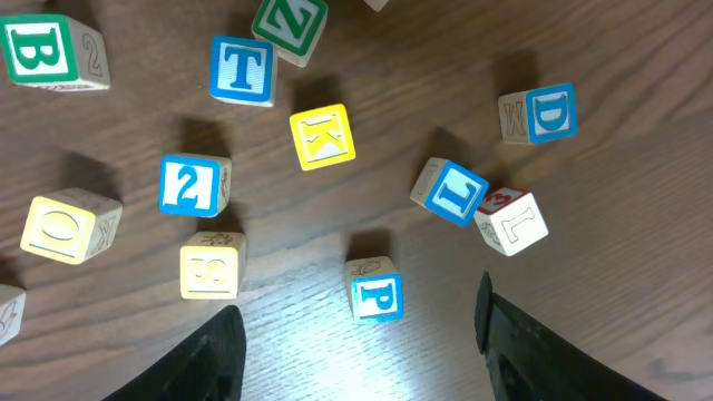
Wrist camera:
If this photo were rotated a quarter turn anticlockwise, which part would the yellow block @ (60,223) end up in, bottom or top? bottom
With pixel rows counted downward from the top edge, which has the larger row number, the yellow-faced cube @ (214,251) or the green block @ (287,26)? the yellow-faced cube
Suppose the picture is mirrored top-to-bottom. Is the yellow block @ (60,223) then to the left or right of the blue-topped cube @ (243,66)? left
Where should a robot be, right or left of the blue-topped cube @ (243,66), to pull it away from the side edge of the picture it's nearest? right
In standard image coordinates, where y grows downward, which of the yellow block @ (60,223) or the green block @ (287,26) has the larger y value? the yellow block
